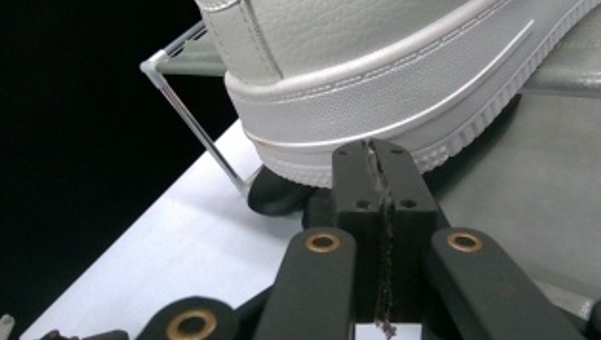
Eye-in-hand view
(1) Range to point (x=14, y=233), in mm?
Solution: Approximately 1140mm.
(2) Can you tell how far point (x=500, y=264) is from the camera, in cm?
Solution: It's roughly 6.4cm from the lens.
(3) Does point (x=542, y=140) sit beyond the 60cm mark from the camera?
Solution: No.
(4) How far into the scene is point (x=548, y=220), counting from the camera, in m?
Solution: I'd say 0.297m.
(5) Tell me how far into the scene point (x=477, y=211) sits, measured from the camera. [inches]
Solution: The depth is 13.1in.
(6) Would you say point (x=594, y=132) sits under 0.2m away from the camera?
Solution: No.
